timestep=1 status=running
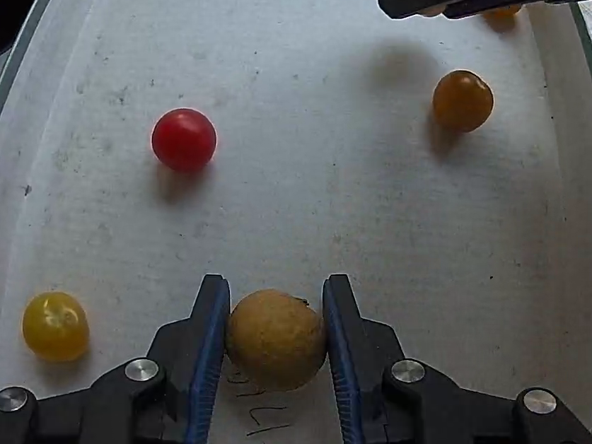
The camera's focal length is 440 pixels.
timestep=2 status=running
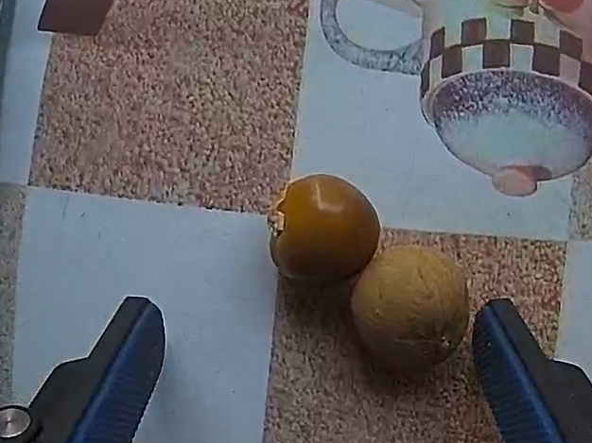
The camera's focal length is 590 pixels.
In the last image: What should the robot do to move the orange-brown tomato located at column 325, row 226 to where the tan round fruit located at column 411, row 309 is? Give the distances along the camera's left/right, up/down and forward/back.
0.016m to the right, 0.015m down and 0.008m back
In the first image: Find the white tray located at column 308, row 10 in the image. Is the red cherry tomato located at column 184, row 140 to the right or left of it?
left
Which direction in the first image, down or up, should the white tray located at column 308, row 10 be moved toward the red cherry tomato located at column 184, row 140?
down
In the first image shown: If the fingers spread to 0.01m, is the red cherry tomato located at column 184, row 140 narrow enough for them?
nope
